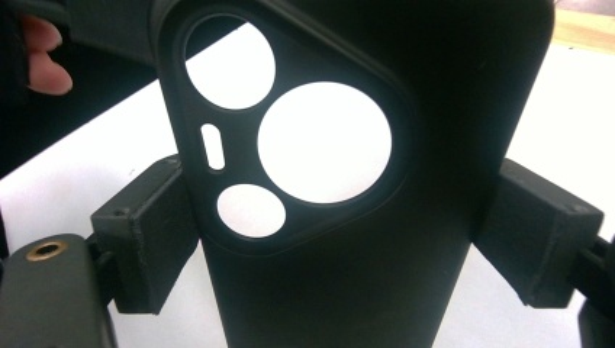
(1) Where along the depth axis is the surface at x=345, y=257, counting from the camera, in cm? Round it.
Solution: approx. 9 cm
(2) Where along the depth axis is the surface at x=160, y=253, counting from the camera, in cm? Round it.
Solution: approx. 7 cm
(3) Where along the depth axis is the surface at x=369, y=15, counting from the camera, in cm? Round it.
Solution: approx. 7 cm
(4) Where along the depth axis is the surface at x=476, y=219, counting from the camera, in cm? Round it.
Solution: approx. 8 cm
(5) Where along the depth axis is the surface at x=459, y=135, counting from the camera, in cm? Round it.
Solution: approx. 7 cm
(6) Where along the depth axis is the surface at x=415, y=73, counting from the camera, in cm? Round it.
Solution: approx. 7 cm
